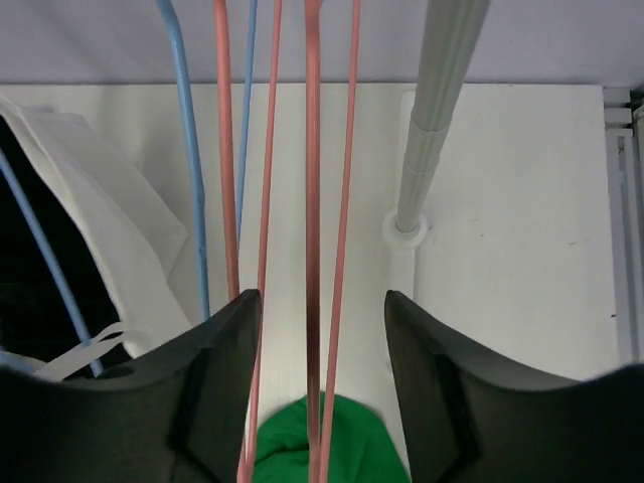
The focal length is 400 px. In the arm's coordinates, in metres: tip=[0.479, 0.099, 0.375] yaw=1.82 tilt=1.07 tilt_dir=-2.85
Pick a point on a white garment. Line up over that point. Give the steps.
White garment: pixel (135, 238)
Going straight down, the gripper lands at: (350, 316)
Offset right in the picture ≈ -0.182 m
Offset up in the picture ≈ 0.066 m
Picture right, in the arm's axes = (cos(yaw), sin(yaw)) = (cos(1.82), sin(1.82)) = (-0.247, 0.969)
Picture up, in the arm's axes = (-sin(yaw), cos(yaw)) = (-0.969, -0.247)
Move = offset right × picture right + offset up × picture up = -0.182 × (-0.247, 0.969) + 0.066 × (-0.969, -0.247) = (-0.019, -0.193) m
Goal = tip + move = (0.479, 0.099) + (-0.019, -0.193) = (0.460, -0.094) m
Distance to move = √((-0.019)² + (-0.193)²) = 0.194 m
Lined up to begin with (within 0.02 m)? 0.194 ≥ 0.02, so no
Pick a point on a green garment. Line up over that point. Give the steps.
Green garment: pixel (363, 452)
Going straight down, the gripper lands at: (350, 316)
Offset right in the picture ≈ 0.012 m
Offset up in the picture ≈ -0.160 m
Picture right, in the arm's axes = (cos(yaw), sin(yaw)) = (cos(1.82), sin(1.82)) = (-0.247, 0.969)
Picture up, in the arm's axes = (-sin(yaw), cos(yaw)) = (-0.969, -0.247)
Move = offset right × picture right + offset up × picture up = 0.012 × (-0.247, 0.969) + (-0.160) × (-0.969, -0.247) = (0.152, 0.051) m
Goal = tip + move = (0.479, 0.099) + (0.152, 0.051) = (0.631, 0.150) m
Distance to move = √(0.152² + 0.051²) = 0.160 m
Lined up to begin with (within 0.02 m)? 0.160 ≥ 0.02, so no
